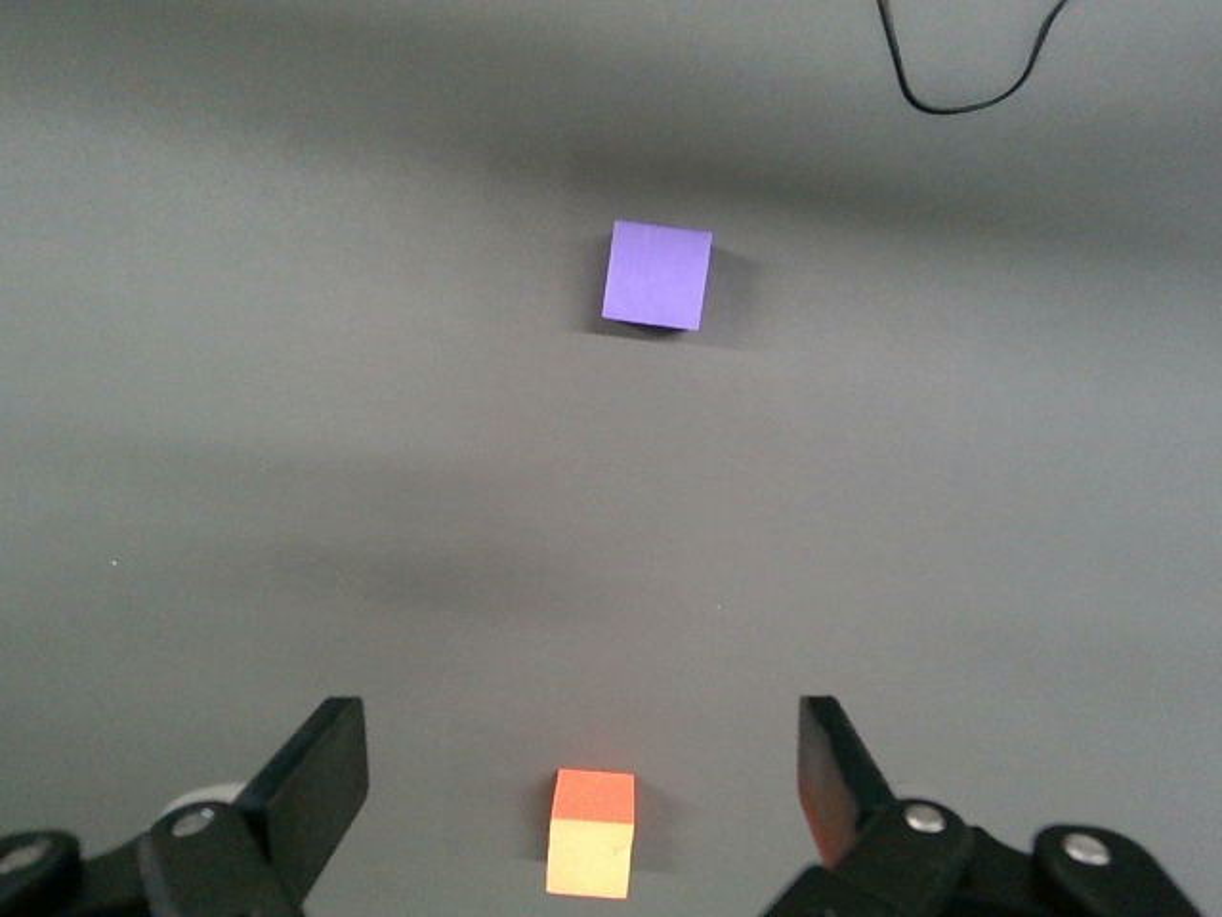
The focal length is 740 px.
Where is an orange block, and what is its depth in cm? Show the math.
Position in the image: (596, 801)
Opposite edges: (550, 830), (633, 837)
Size in pixels = sqrt((633 - 550)**2 + (837 - 830)**2) = 83 px
Physical size ~ 6.1 cm
Distance from the camera = focal length * physical size / size in pixels = 740 * 6.1 / 83 = 54.4 cm
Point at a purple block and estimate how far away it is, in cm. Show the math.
Position in the image: (659, 262)
Opposite edges: (610, 269), (704, 282)
Size in pixels = sqrt((704 - 610)**2 + (282 - 269)**2) = 95 px
Physical size ~ 5.9 cm
Distance from the camera = focal length * physical size / size in pixels = 740 * 5.9 / 95 = 46.0 cm
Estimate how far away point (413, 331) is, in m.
0.52
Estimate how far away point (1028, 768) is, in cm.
57.9
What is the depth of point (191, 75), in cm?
49.6
